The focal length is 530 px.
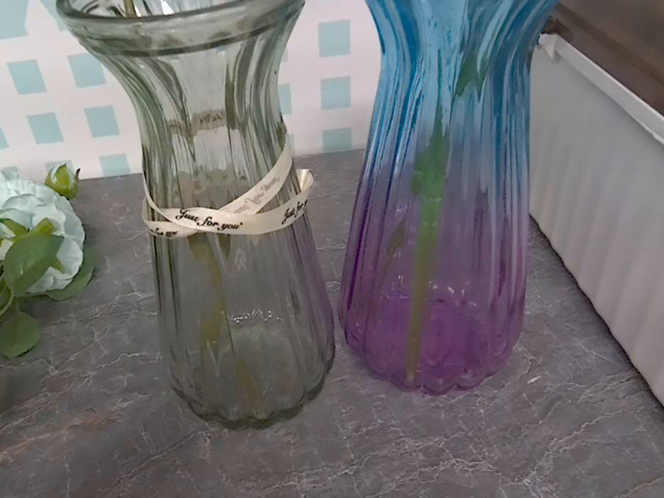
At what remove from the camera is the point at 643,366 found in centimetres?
32.1

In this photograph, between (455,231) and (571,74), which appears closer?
(455,231)

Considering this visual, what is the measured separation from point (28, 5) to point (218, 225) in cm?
38.9

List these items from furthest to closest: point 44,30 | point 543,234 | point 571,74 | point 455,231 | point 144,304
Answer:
point 44,30 > point 543,234 > point 144,304 > point 571,74 > point 455,231

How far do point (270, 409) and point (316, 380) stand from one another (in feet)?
0.103

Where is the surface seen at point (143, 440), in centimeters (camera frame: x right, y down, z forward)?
(-11.3, 10.6, 29.9)

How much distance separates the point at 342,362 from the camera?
346mm

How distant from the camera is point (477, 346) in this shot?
0.300 metres

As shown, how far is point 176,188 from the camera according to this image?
22.2 cm

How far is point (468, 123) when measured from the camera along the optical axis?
0.242 metres

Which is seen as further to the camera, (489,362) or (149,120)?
(489,362)

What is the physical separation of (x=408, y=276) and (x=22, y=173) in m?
0.476

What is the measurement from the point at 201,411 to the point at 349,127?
1.199 feet

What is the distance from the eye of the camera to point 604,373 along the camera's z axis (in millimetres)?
336

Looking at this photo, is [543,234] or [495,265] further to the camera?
[543,234]

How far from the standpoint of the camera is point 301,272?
27.1cm

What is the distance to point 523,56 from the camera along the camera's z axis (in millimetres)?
234

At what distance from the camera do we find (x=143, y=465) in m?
0.288

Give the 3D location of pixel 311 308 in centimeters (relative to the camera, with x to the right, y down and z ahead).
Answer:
(-1.3, 3.0, 28.4)

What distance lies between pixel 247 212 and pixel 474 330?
0.140 m

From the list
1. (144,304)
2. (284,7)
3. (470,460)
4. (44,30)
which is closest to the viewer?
(284,7)

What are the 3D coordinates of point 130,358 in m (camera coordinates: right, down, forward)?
(-0.139, 0.070, 0.346)

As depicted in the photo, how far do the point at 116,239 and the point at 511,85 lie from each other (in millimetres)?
341
